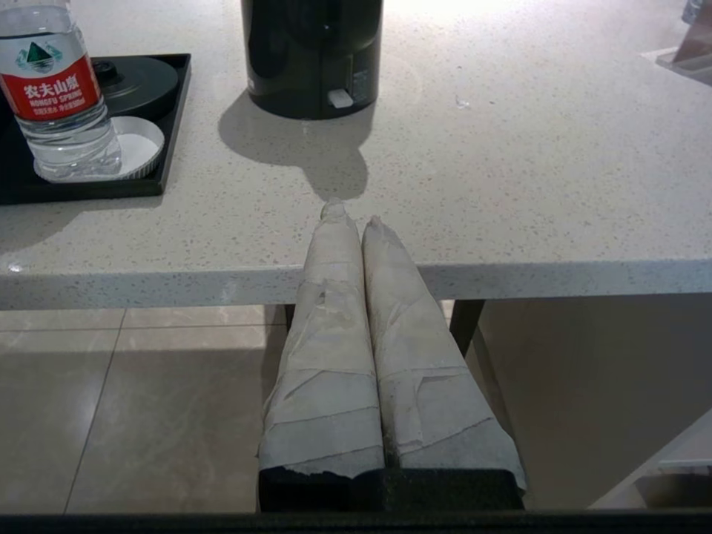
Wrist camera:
Input: More than 40 centimeters between the camera and point [226, 87]?
Output: Yes.
Input: If you measured from the camera, would point [66, 408] or point [205, 41] be closer?
Output: Point [205, 41] is closer to the camera.
Input: From this vantage point, how far off is point [16, 474]? No need to be exact.
Output: I'd estimate 100 centimeters.
Input: Estimate how far from the lens point [501, 349] is. No need to be exact.
Output: Approximately 115 centimeters.
Input: What's the camera depth reading for point [403, 128]? No need to be exact.
Output: It's 46 centimeters away.
